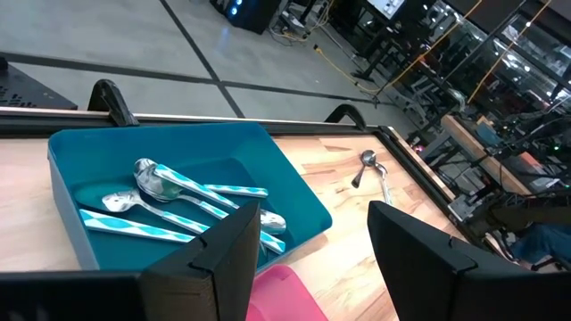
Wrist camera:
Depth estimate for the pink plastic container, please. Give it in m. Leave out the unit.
0.330
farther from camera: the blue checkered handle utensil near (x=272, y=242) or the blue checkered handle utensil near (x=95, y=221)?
blue checkered handle utensil near (x=272, y=242)
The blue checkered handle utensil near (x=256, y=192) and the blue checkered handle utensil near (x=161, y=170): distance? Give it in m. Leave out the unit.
0.133
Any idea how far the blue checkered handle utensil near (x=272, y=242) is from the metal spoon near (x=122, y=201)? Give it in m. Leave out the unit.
0.176
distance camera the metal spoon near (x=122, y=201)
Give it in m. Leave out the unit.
0.291
